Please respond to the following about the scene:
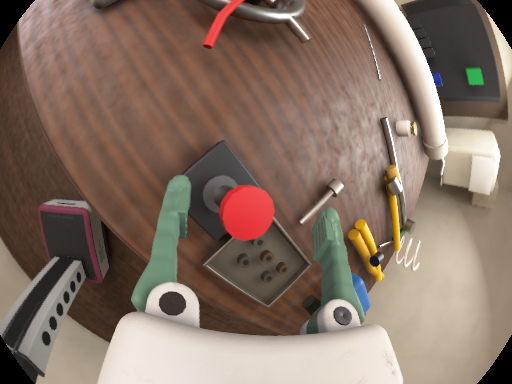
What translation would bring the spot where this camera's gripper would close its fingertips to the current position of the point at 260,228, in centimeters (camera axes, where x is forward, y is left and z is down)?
(2.0, -0.4, 2.1)

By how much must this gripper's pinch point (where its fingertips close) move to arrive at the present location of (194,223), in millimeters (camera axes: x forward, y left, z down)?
(141, 102, 40)

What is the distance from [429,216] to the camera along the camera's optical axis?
4.652ft

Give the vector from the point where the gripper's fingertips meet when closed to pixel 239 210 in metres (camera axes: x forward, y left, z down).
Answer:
(0.009, 0.013, 0.003)

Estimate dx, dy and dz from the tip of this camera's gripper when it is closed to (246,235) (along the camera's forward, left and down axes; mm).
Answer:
(15, 8, 26)

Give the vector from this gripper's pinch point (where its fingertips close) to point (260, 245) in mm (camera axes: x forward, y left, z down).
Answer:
(178, -8, 86)

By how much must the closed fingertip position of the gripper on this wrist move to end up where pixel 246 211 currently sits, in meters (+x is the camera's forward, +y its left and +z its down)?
(0.012, 0.008, 0.004)

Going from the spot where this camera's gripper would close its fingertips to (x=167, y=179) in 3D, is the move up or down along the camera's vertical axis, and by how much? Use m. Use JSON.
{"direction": "up", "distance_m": 0.031}

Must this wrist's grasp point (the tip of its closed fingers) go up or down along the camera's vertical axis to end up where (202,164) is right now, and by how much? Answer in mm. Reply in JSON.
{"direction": "up", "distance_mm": 50}

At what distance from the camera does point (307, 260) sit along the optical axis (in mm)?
373

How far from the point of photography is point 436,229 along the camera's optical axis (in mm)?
1248

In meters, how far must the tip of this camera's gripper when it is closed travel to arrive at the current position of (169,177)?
0.178

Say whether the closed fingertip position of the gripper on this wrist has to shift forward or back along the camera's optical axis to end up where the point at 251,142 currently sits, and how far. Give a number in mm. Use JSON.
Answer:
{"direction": "forward", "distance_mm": 161}

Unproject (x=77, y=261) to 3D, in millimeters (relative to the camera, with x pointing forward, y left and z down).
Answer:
(500, 883, 344)

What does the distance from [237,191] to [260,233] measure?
0.148 ft

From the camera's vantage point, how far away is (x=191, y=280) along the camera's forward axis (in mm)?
288

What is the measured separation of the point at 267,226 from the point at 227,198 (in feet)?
0.149

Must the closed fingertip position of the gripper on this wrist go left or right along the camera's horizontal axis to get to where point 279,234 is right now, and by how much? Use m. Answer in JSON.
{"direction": "right", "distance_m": 0.047}

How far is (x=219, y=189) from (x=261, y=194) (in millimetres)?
73

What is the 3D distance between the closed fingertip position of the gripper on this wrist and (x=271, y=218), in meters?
0.030
